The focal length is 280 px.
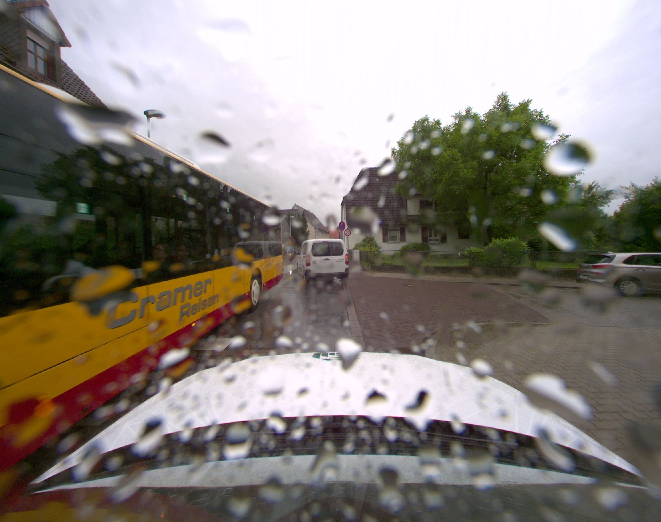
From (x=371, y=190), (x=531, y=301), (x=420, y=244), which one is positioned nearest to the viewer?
(x=531, y=301)

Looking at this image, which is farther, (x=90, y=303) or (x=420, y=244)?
(x=420, y=244)

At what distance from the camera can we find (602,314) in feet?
22.1

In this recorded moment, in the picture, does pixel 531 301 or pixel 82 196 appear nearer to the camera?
pixel 82 196

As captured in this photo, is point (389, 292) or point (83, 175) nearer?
point (83, 175)

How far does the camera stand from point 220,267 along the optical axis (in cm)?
469

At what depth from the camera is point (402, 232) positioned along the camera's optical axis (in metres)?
24.5

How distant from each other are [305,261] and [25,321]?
9.21 m

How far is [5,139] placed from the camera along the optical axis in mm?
1669

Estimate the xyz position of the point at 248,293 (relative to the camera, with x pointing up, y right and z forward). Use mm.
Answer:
(-707, -1801, 6195)

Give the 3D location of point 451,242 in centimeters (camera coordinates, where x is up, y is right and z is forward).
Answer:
(169, 1078, 2459)

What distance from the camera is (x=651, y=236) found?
15.6 m

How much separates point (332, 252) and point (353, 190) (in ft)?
57.9

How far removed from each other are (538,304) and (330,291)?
21.1 ft

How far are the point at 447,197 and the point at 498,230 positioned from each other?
19.9 feet

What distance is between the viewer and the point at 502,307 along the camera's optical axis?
735cm

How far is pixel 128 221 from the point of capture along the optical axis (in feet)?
15.4

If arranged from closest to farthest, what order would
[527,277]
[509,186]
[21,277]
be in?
[21,277] < [527,277] < [509,186]

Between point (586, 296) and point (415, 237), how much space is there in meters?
16.1

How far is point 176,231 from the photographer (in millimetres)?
6166

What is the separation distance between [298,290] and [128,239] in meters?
5.32

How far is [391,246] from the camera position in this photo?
80.9 ft

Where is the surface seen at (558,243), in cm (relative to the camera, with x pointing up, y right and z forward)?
(127, 1672, 2023)
